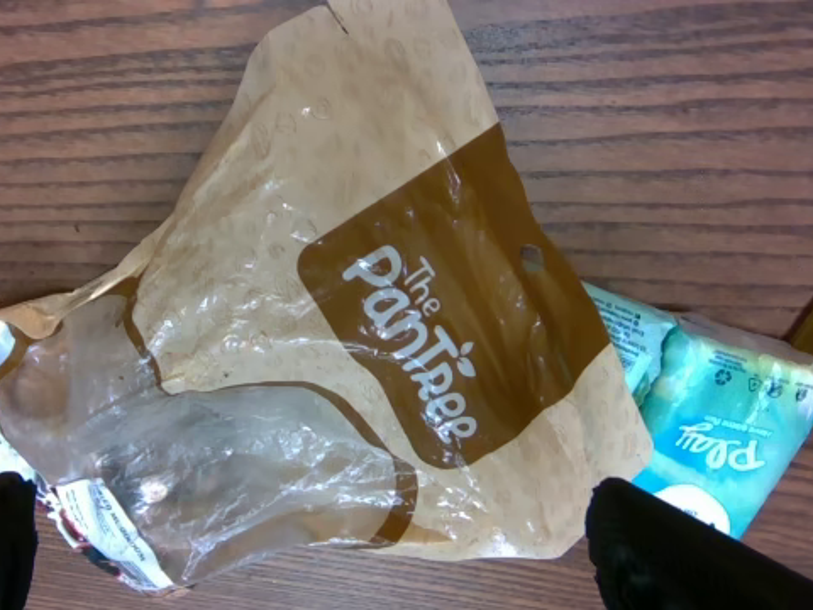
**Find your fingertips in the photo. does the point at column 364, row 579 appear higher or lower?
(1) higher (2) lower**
2

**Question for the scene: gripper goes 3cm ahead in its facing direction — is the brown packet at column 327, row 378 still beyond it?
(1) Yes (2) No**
1

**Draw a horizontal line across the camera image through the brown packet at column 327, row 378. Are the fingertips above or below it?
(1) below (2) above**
1

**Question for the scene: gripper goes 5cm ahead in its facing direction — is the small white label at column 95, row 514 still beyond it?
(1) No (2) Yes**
2

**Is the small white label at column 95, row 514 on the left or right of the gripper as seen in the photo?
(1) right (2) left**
2

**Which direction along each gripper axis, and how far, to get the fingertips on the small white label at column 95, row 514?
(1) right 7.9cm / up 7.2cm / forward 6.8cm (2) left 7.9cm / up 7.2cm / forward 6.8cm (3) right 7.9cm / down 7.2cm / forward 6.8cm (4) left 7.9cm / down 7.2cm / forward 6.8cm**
4

